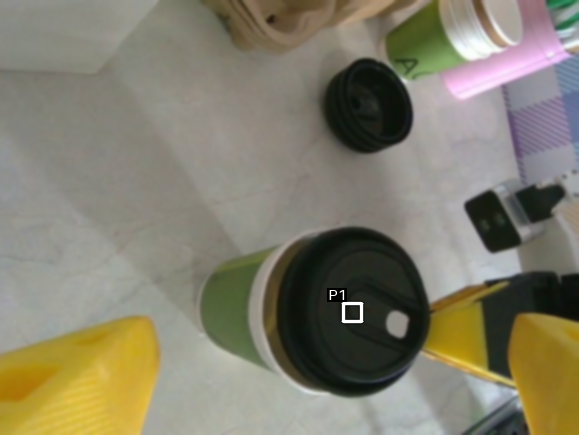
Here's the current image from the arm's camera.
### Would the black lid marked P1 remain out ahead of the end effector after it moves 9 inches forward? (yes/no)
No

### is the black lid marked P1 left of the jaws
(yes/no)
No

